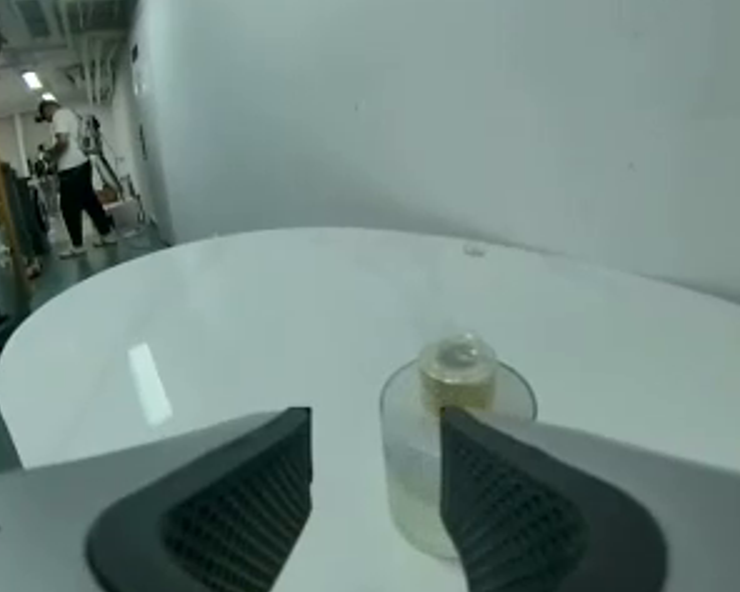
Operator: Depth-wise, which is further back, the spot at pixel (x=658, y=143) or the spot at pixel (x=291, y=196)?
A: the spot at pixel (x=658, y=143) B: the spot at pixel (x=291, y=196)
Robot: B
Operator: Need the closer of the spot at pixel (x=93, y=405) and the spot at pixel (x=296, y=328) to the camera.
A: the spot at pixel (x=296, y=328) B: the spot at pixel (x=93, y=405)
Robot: B
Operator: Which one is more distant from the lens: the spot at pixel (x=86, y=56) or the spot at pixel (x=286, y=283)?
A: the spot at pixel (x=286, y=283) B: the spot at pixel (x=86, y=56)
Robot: B
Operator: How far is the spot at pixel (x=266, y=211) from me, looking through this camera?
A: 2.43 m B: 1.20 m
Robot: B
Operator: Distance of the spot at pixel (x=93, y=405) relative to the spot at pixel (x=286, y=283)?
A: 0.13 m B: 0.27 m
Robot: B
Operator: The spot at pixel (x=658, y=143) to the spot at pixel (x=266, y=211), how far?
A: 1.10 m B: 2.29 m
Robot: A
